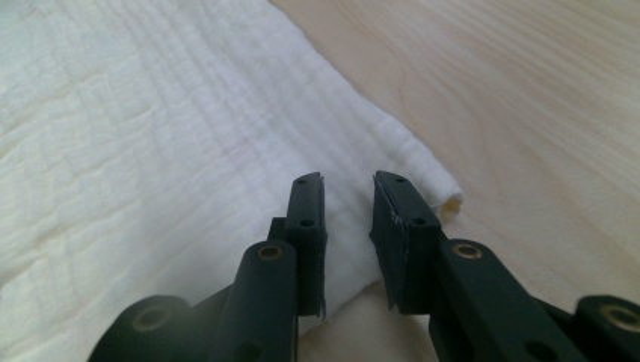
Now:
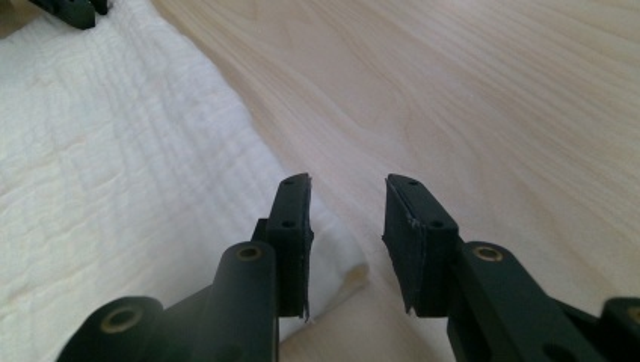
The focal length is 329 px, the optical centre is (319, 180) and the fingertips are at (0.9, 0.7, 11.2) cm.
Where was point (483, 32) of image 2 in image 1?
out of view
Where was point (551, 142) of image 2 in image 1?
[555, 104]
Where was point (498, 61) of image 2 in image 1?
[496, 19]
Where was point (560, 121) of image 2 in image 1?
[563, 82]
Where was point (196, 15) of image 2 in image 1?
out of view
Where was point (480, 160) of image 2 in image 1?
[482, 124]
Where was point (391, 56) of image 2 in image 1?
[381, 14]
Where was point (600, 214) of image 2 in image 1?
[609, 178]
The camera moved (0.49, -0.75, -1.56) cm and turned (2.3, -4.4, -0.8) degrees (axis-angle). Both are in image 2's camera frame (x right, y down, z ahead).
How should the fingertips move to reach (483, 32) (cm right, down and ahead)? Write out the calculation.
In image 1: out of view, so can't triangulate
Depth ≈ 17.0 cm
Right of the camera = (x − centre x) × depth ÷ focal length = (483 − 319) × 17.0 ÷ 329 = 8.5 cm
Down from the camera = (y − centre y) × depth ÷ focal length = (32 − 180) × 17.0 ÷ 329 = -7.6 cm
From the fingertips = (right, down, depth) − fingertips = (8.5, -7.6, 17.0) − (0.9, 0.7, 11.2) = (7.6, -8.3, 5.8) cm
Between the fingers? no
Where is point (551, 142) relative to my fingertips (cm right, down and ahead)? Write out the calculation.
In image 1: (555, 104)
Lens distortion: small
With the camera's turn undone = (555, 104) rotated by (-2.3, 4.4, 0.8) degrees = (594, 117)
Shift in x = 594 − 551 = 43 px
Pixels from centre = 594 − 319 = 275 px
Depth = (focal length × move right − pixels from centre × move ahead) ÷ shift = (329 × 0.49 − 275 × (-1.56)) ÷ 43 = (161.21 − (-429)) ÷ 43 = 590.21 ÷ 43 = 13.7 cm
Right of the camera = (x − centre x) × depth ÷ focal length = (551 − 319) × 13.7 ÷ 329 = 9.7 cm
Down from the camera = (y − centre y) × depth ÷ focal length = (142 − 180) × 13.7 ÷ 329 = -1.6 cm
From the fingertips = (right, down, depth) − fingertips = (9.7, -1.6, 13.7) − (0.9, 0.7, 11.2) = (8.8, -2.3, 2.5) cm
Between the fingers? no
